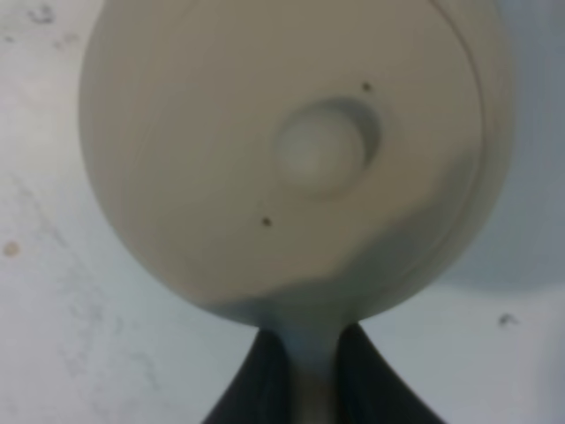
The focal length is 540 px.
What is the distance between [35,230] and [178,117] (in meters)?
0.074

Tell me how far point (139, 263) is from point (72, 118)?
0.166 ft

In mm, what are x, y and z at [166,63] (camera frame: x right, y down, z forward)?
(-31, -39, 142)

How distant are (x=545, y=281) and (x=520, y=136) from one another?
5.5cm

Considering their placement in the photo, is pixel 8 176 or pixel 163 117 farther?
pixel 8 176

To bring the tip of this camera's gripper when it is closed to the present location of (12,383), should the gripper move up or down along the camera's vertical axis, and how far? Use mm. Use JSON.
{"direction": "down", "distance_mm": 33}

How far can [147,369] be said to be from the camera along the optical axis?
200 mm

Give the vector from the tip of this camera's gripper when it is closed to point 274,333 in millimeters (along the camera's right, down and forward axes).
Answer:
(-5, -5, -9)

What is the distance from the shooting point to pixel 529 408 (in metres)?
0.212

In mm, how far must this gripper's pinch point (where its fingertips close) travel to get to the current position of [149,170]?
63

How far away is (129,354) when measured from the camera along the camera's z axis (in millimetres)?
198

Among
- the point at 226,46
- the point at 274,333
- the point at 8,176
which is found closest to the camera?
the point at 274,333

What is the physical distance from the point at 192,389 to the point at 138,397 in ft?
0.068

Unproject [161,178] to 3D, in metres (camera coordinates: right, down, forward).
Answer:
(-0.033, -0.009, 0.146)

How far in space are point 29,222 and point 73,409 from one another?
0.075m

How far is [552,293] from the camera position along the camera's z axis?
7.66 inches

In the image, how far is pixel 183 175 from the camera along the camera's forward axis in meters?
0.144

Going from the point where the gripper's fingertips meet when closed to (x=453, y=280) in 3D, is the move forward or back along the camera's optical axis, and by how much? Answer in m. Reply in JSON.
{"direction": "forward", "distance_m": 0.072}

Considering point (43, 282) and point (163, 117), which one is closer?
point (163, 117)

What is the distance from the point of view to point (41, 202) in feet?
0.584

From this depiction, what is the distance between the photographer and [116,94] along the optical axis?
15.0 centimetres

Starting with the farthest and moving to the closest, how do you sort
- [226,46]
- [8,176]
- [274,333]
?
[8,176]
[226,46]
[274,333]

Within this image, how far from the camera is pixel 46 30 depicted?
0.161 meters

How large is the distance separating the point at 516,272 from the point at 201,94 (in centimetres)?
12.6

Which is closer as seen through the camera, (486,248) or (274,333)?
(274,333)

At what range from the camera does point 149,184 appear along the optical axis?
0.148 meters

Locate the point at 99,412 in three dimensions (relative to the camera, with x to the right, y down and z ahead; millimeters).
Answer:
(-70, 75, 206)
